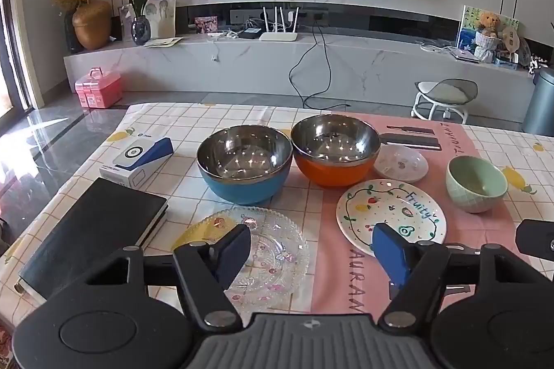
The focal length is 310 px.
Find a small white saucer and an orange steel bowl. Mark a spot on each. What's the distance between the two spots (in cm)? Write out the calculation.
Small white saucer: at (401, 162), depth ~ 48.0 cm
Orange steel bowl: at (335, 150), depth ~ 43.6 cm
Difference in the image plane ~ 11.2 cm
Depth difference = 48.0 - 43.6 = 4.4 cm
Distance = sqrt(difference in the image plane**2 + depth difference**2) = sqrt(11.2**2 + 4.4**2) = 12.0 cm
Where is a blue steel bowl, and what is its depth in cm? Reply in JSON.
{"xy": [244, 164], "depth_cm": 40.3}
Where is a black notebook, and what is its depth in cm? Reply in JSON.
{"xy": [92, 232], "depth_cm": 29.9}
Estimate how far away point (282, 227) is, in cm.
36.4
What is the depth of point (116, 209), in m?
0.33
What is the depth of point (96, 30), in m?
1.53
